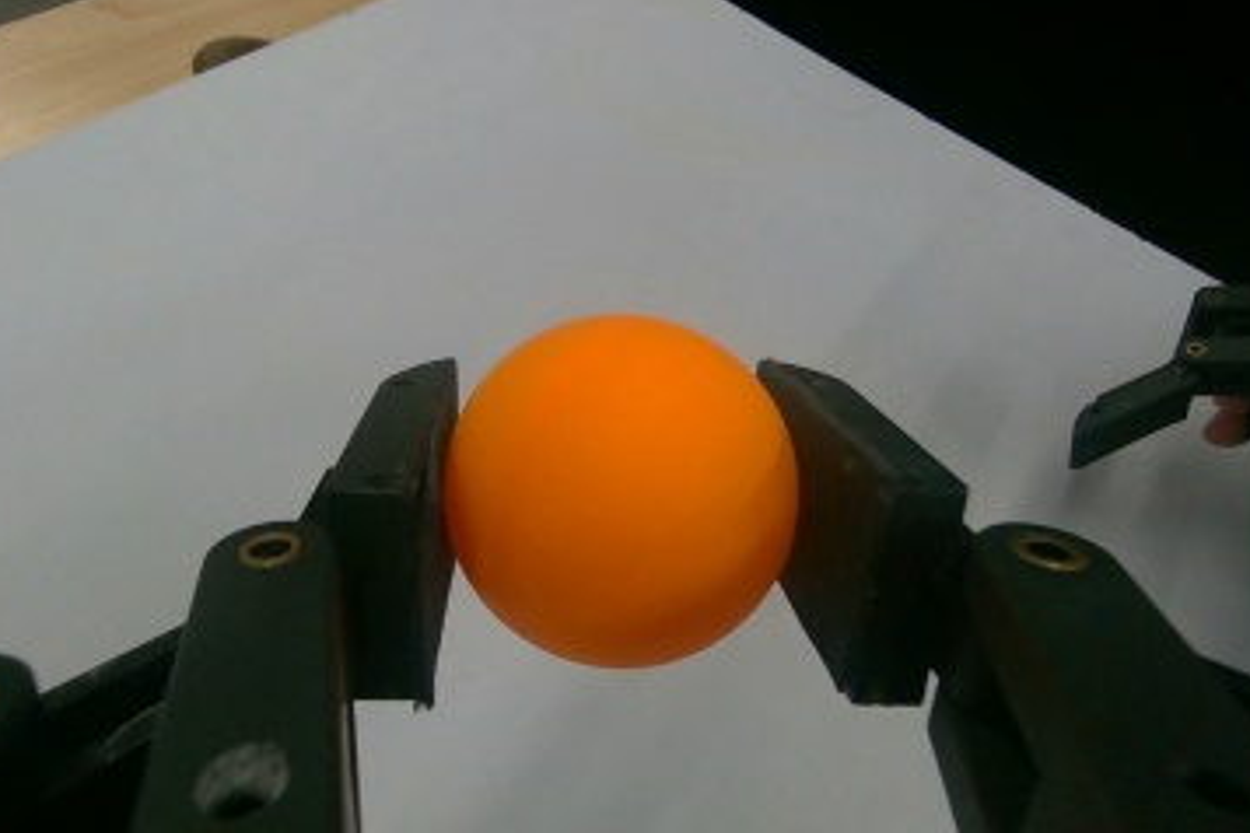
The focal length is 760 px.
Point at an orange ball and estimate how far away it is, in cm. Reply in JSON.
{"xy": [617, 456], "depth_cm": 8.0}
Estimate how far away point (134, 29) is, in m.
0.365
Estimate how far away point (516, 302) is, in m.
0.289
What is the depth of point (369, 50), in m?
0.356
